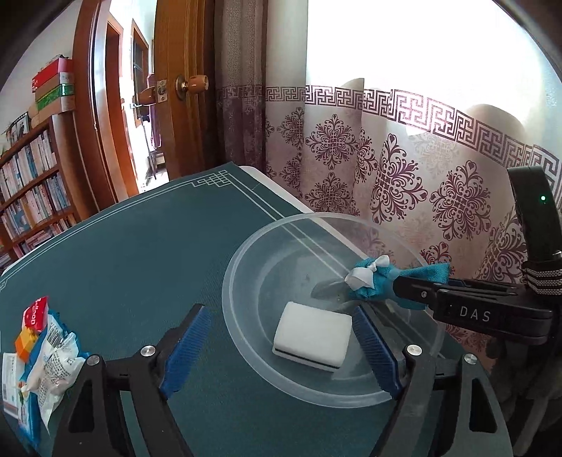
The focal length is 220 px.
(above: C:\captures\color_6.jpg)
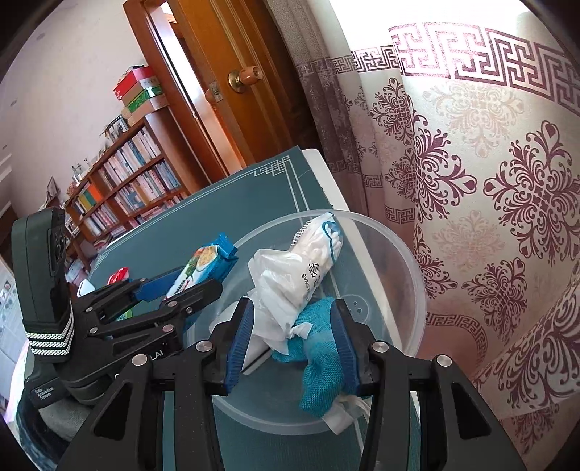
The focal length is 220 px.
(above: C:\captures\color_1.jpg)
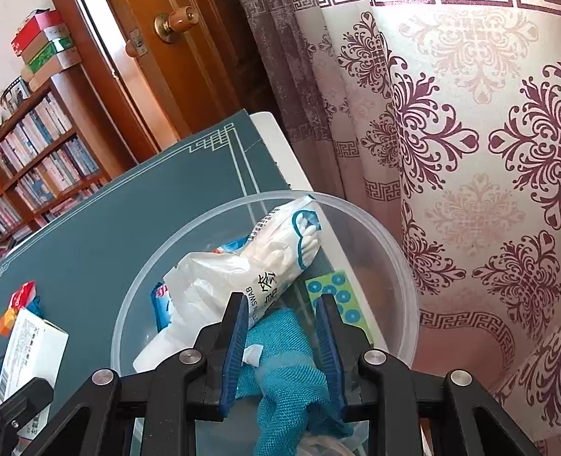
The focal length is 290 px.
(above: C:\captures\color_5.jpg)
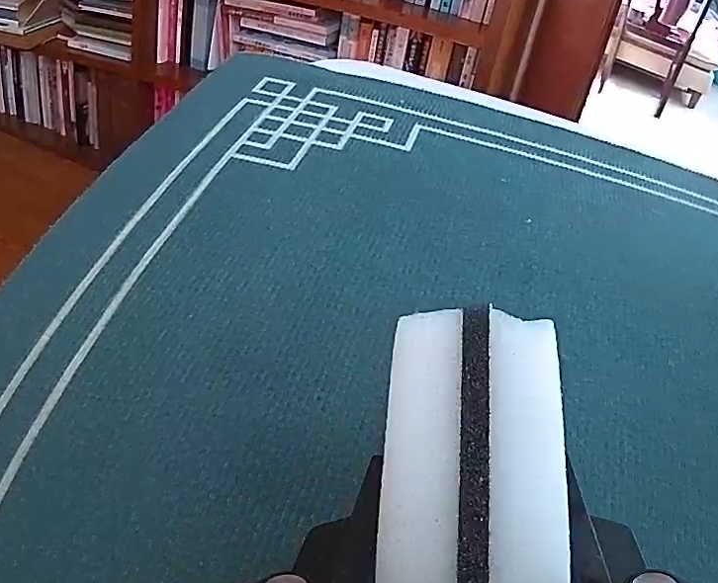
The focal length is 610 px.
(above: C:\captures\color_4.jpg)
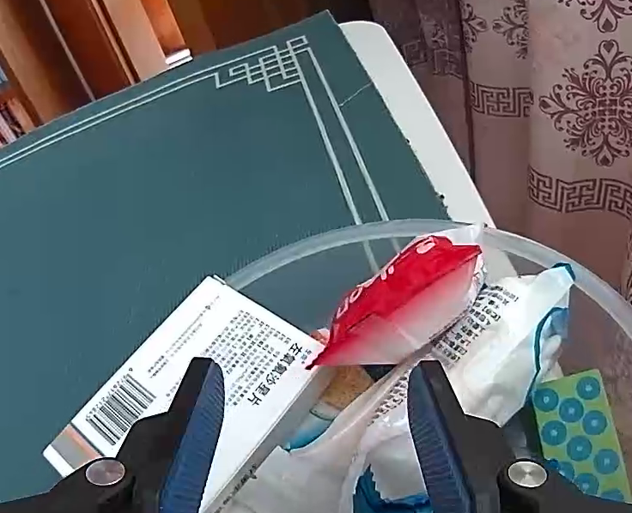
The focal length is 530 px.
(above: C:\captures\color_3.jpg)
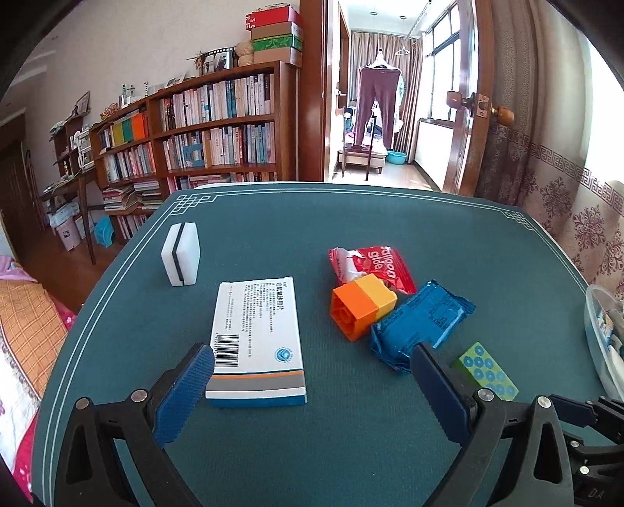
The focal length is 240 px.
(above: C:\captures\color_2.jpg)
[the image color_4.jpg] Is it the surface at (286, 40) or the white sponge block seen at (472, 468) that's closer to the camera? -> the white sponge block seen at (472, 468)
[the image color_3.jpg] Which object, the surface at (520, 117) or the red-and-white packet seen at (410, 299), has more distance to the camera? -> the surface at (520, 117)
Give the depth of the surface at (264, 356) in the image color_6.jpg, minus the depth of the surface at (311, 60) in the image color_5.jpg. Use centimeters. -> -44.2 cm
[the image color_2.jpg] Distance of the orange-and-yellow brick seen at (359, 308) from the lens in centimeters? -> 16.5 cm
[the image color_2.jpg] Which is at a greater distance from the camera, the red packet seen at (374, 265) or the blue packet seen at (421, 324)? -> the red packet
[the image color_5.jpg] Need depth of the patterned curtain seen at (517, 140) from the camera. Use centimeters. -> 15.1 cm
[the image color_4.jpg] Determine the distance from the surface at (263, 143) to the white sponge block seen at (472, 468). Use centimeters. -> 19.8 cm
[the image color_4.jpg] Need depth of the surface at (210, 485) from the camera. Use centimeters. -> 14.3 cm
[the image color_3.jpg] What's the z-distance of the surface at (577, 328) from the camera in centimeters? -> 19.4 cm
